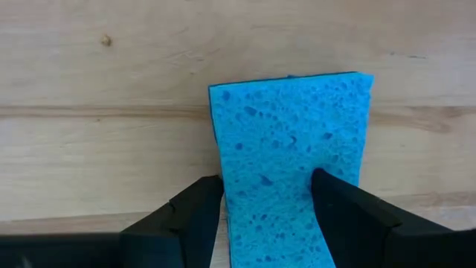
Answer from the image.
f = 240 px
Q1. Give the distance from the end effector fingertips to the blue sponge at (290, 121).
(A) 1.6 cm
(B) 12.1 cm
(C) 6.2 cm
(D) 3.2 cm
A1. D

